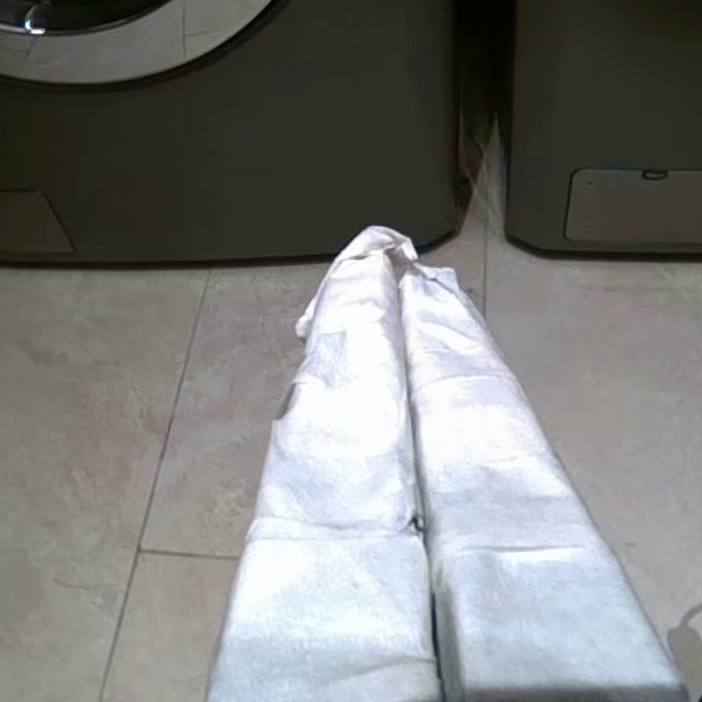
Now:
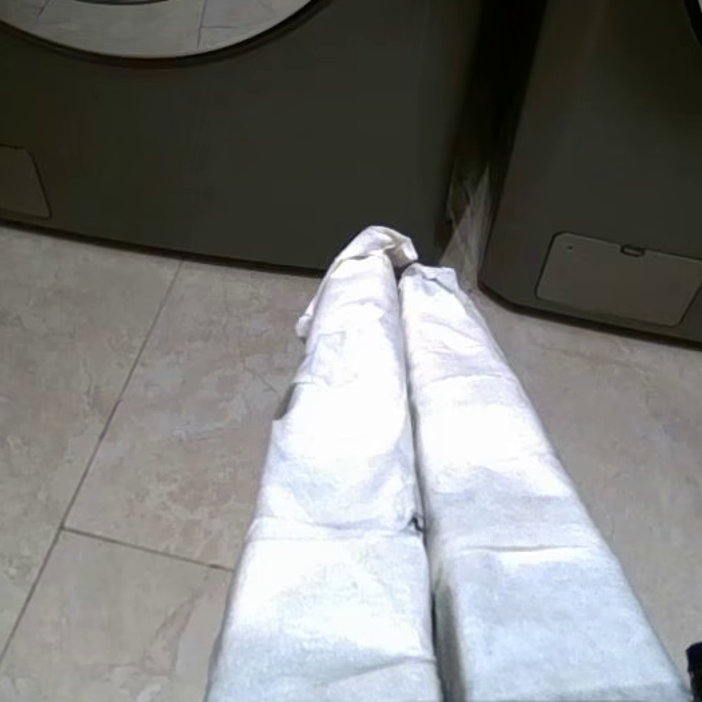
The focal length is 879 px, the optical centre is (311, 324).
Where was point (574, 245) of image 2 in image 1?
[594, 180]
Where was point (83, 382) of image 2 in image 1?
[135, 405]
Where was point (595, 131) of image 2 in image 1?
[593, 62]
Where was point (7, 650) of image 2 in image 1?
[108, 677]
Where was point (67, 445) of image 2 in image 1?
[131, 469]
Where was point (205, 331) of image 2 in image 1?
[244, 334]
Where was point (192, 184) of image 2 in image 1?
[204, 192]
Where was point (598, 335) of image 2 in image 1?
[637, 266]
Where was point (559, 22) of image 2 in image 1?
out of view
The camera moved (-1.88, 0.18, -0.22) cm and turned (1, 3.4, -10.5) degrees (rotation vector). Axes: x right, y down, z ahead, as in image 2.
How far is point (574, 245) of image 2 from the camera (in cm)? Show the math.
In image 1: (594, 180)
Lens distortion: small
Corrected for the turn = (594, 180) rotated by (-1, -3.4, 10.5) degrees = (557, 246)
Disparity in x = 557 - 574 = -17 px
Pixels from centre = 557 - 311 = 246 px
Depth = (focal length · move right - pixels from centre · move ahead) / disparity = (879 · (-1.88) - 246 · (-0.22)) / (-17) = (-1652.52 - (-54.12)) / (-17) = -1598.4 / (-17) = 94.0 cm
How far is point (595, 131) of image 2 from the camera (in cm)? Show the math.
In image 1: (593, 62)
Lens distortion: small
Corrected for the turn = (593, 62) rotated by (-1, -3.4, 10.5) degrees = (576, 133)
Disparity in x = 576 - 595 = -19 px
Pixels from centre = 576 - 311 = 265 px
Depth = (focal length · move right - pixels from centre · move ahead) / disparity = (879 · (-1.88) - 265 · (-0.22)) / (-19) = (-1652.52 - (-58.3)) / (-19) = -1594.22 / (-19) = 83.9 cm
